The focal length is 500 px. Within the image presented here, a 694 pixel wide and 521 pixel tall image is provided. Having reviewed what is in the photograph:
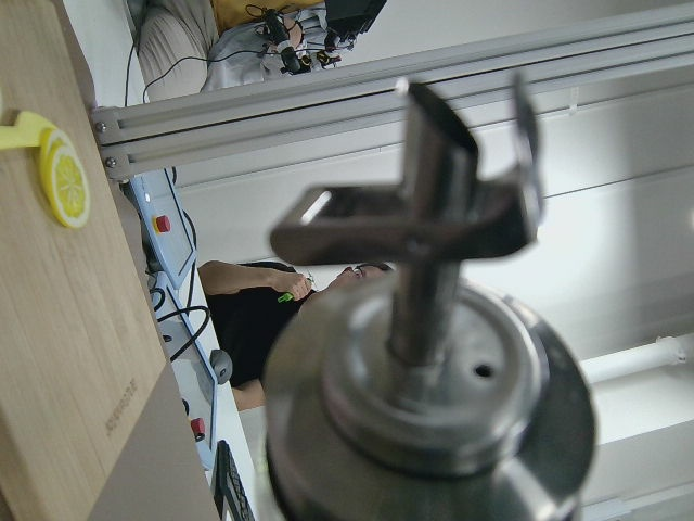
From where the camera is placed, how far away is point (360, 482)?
0.129 metres

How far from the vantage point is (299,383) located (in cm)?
15.2

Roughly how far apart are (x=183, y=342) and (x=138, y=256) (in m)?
0.406

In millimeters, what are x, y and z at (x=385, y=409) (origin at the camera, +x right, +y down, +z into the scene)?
(10, 41, 135)

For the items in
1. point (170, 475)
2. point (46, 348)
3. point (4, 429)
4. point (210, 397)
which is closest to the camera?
point (4, 429)

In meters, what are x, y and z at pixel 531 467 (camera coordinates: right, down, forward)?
(0.049, 0.055, 0.133)

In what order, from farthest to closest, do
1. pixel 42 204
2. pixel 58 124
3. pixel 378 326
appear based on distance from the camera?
pixel 58 124 > pixel 42 204 > pixel 378 326

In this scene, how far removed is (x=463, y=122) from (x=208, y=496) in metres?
0.593

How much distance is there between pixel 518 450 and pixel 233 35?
156.2 cm

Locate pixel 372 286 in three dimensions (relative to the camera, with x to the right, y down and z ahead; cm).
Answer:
(0.8, 0.9, 16.8)

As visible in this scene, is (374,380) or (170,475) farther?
(170,475)

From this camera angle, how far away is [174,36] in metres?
1.324

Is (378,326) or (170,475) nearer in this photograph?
(378,326)

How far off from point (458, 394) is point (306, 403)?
0.044 metres

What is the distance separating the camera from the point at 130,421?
386mm

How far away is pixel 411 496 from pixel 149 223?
0.803m

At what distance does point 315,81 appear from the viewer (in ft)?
1.622

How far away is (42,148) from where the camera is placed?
32.4 cm

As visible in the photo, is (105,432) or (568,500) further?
(105,432)

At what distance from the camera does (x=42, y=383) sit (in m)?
0.283

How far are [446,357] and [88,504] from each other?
0.268 m

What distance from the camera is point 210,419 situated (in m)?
0.933

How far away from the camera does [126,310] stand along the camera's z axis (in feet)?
1.390
